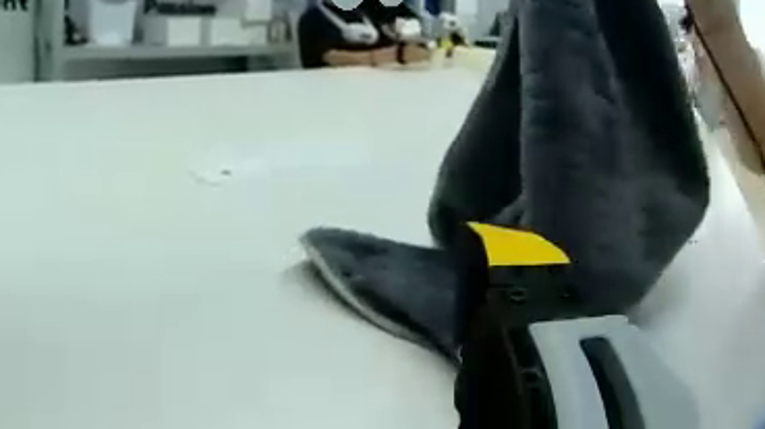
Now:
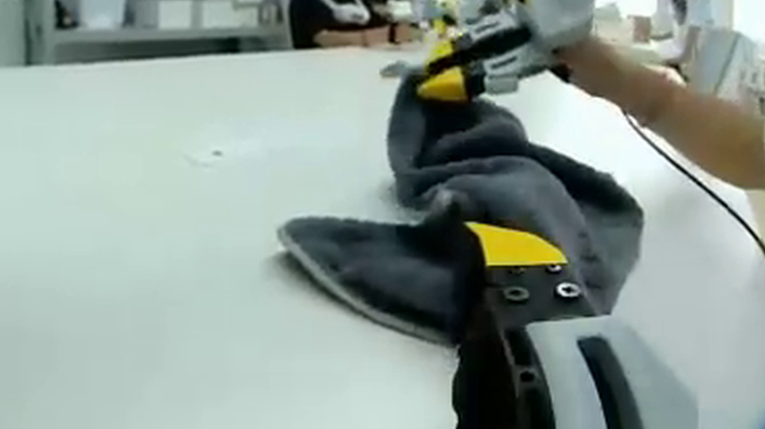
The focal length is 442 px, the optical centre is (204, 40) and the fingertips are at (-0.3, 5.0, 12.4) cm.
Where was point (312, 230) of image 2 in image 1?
[330, 239]
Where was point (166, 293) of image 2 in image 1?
[180, 304]
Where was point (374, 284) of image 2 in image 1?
[384, 294]
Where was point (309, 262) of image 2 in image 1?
[326, 269]
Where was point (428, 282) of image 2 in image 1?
[438, 295]
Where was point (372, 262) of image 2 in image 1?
[385, 273]
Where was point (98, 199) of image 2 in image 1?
[109, 215]
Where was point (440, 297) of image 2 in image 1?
[447, 304]
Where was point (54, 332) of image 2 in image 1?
[63, 340]
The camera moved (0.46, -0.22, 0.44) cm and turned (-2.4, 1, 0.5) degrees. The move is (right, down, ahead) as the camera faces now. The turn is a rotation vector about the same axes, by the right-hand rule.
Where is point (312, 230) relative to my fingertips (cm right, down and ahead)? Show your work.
Same point in image 1: (330, 239)
Lens distortion: too large to triangulate
Depth ≈ 26.3 cm
Right of the camera ≈ 7.0 cm
Down from the camera ≈ 12.4 cm
Offset = (right, down, depth) - fingertips = (7.0, 12.4, 26.3) - (-0.3, 5.0, 12.4) = (7.3, 7.4, 13.9) cm
Between the fingers? no
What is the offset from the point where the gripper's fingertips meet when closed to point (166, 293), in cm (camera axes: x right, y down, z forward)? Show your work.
Same point in image 1: (180, 304)
Lens distortion: too large to triangulate
Depth ≈ 23.0 cm
Right of the camera ≈ -2.2 cm
Down from the camera ≈ 15.0 cm
Offset = (right, down, depth) - fingertips = (-2.2, 15.0, 23.0) - (-0.3, 5.0, 12.4) = (-1.9, 10.0, 10.6) cm
Between the fingers? no
